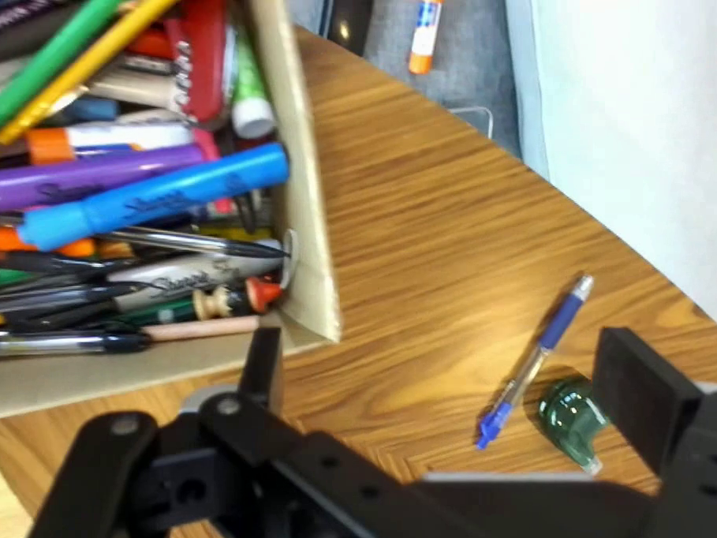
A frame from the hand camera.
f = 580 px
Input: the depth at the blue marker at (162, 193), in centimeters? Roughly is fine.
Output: Around 26 cm.
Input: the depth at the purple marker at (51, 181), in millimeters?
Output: Around 250 mm.
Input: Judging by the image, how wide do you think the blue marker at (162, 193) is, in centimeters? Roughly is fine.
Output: Around 2 cm.
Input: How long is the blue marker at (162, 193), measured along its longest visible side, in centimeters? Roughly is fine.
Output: Around 12 cm.
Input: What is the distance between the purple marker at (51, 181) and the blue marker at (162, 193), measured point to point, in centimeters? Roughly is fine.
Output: Around 5 cm.
